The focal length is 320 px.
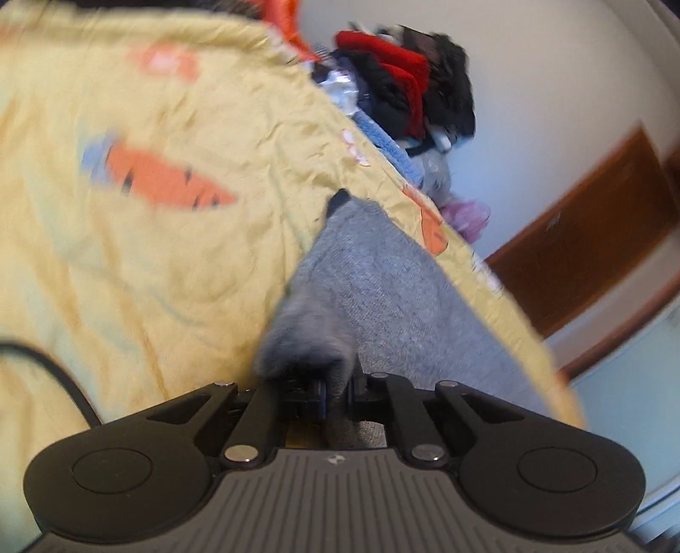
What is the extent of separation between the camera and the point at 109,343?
8.7 centimetres

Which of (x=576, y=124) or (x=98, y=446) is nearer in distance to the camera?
(x=98, y=446)

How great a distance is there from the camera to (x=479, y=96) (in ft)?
5.577

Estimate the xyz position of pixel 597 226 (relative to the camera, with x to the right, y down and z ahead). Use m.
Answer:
(1.904, -0.408, 1.690)

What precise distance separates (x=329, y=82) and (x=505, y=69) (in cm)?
181.7

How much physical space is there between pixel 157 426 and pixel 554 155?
240.6 cm

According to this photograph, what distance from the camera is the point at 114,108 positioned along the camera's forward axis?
5.80 inches

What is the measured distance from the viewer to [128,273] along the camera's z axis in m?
0.106

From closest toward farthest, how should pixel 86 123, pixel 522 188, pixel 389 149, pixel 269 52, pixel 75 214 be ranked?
pixel 75 214 < pixel 86 123 < pixel 269 52 < pixel 389 149 < pixel 522 188

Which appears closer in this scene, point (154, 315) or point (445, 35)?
point (154, 315)

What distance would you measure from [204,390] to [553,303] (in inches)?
102.49

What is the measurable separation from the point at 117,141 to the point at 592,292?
9.038 feet

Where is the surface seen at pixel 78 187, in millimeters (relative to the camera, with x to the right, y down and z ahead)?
(-116, -43, 104)

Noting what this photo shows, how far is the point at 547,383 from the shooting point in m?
0.456

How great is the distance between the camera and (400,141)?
5.048 feet

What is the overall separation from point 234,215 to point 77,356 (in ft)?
0.385

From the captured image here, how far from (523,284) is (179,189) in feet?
7.973

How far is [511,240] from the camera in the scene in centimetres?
201.1

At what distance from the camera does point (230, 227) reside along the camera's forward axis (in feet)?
0.538

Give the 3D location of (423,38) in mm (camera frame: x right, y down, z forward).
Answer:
(482, -1330, 1301)

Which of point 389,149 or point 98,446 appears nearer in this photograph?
point 98,446

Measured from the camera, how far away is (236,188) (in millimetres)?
189

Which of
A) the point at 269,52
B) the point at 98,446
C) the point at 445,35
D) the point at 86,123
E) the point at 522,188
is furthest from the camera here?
the point at 522,188
